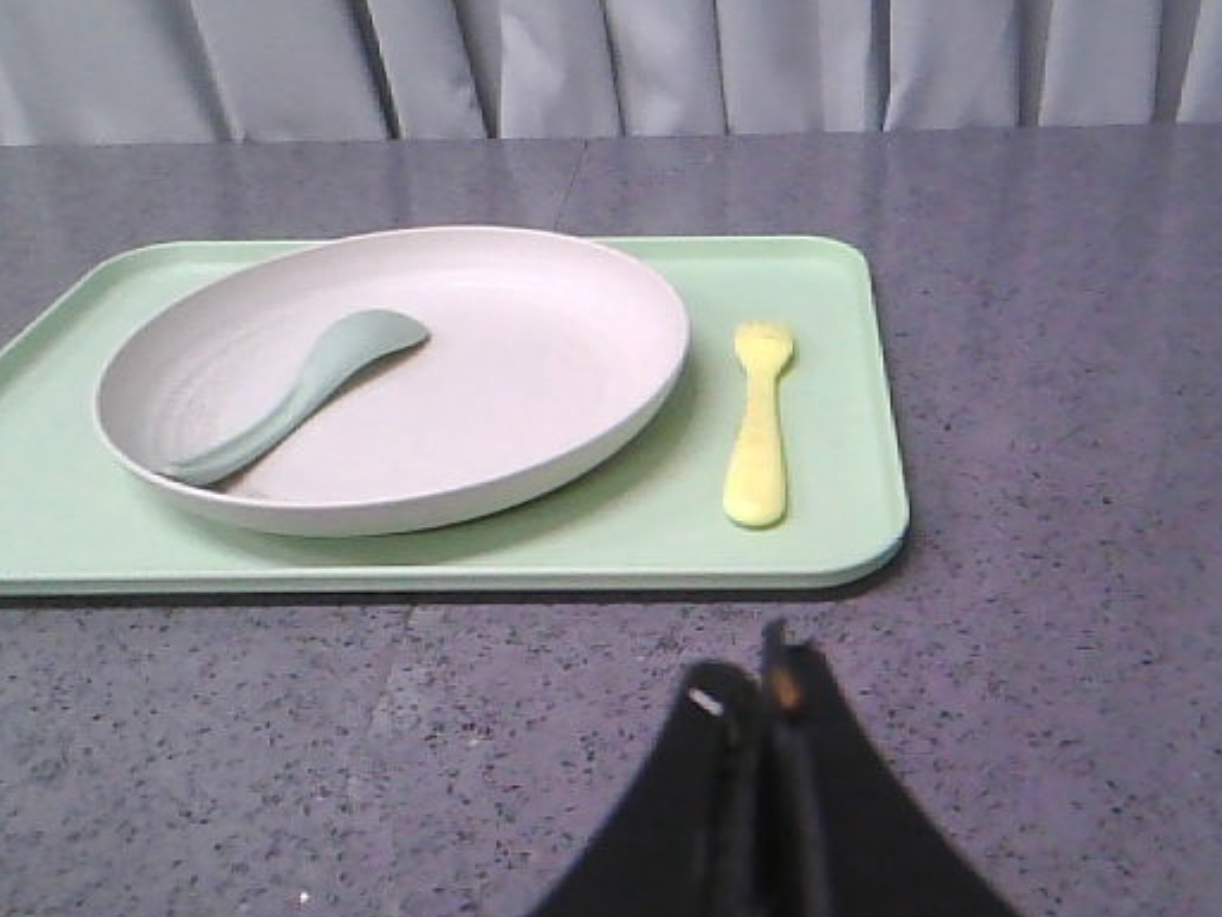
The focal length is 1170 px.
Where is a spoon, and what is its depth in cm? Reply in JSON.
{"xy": [363, 335], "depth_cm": 50.0}
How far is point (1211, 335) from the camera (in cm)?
52.6
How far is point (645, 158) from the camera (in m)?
0.745
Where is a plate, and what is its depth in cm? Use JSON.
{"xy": [547, 359], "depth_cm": 50.8}
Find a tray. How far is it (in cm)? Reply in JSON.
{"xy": [70, 524], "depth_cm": 42.2}
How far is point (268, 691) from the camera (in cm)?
35.2
